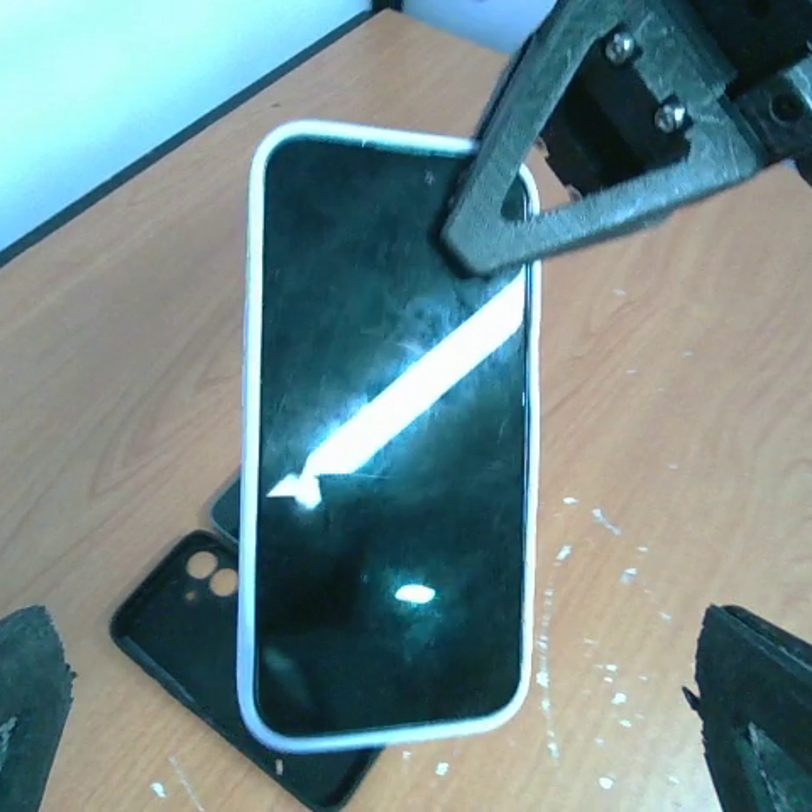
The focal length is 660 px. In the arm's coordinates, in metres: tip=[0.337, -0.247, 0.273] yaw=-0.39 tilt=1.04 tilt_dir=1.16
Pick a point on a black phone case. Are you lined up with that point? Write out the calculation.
Black phone case: pixel (173, 626)
Spot straight below the gripper: (368, 736)
Offset right in the image ≈ -0.101 m
Offset up in the image ≈ 0.078 m
Image right, in the arm's axes = (cos(yaw), sin(yaw)) = (cos(-0.39), sin(-0.39)) = (0.925, -0.380)
Image up, in the arm's axes = (-sin(yaw), cos(yaw)) = (0.380, 0.925)
Move = offset right · image right + offset up · image up = -0.101 · (0.925, -0.380) + 0.078 · (0.380, 0.925) = (-0.064, 0.111) m
Target = tip + move = (0.337, -0.247) + (-0.064, 0.111) = (0.273, -0.136) m
Length of the move = √((-0.064)² + 0.111²) = 0.128 m
Lined up (within 0.02 m)? 0.128 ≥ 0.02, so no
